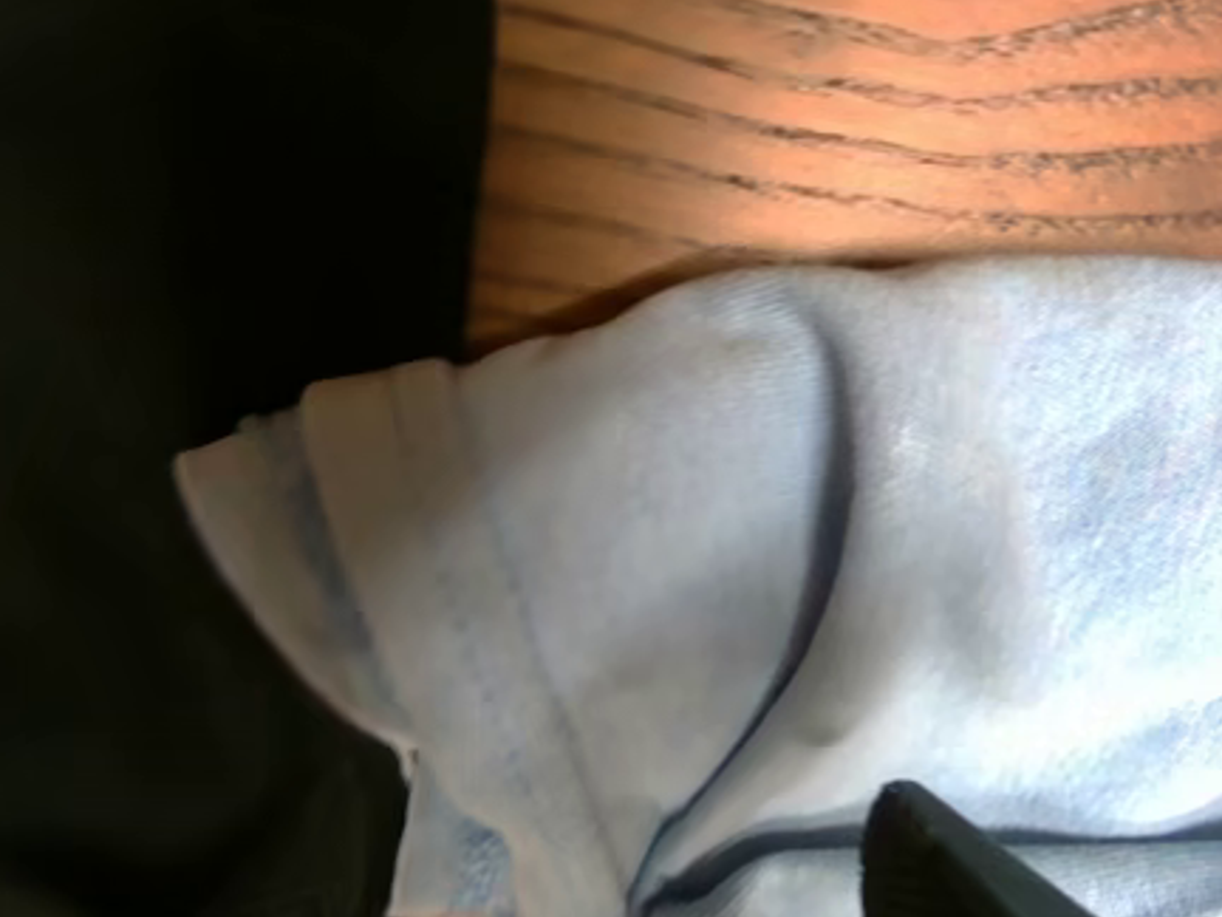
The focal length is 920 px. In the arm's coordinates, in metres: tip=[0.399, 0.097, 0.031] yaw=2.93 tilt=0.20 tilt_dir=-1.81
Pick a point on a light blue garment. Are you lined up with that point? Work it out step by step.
Light blue garment: at (1033, 533)
Where the gripper would land: (611, 724)
Error right in the image ~ 0.051 m
Error up in the image ~ 0.024 m
Image right, in the arm's axes = (cos(yaw), sin(yaw)) = (cos(2.93), sin(2.93)) = (-0.978, 0.210)
Image up, in the arm's axes = (-sin(yaw), cos(yaw)) = (-0.210, -0.978)
Move = error right * image right + error up * image up = 0.051 * (-0.978, 0.210) + 0.024 * (-0.210, -0.978) = (-0.055, -0.013) m
Target = tip + move = (0.399, 0.097) + (-0.055, -0.013) = (0.344, 0.084) m
Length of the move = sqrt((-0.055)**2 + (-0.013)**2) = 0.057 m
Lined up (within 0.02 m)? 0.057 >= 0.02, so no
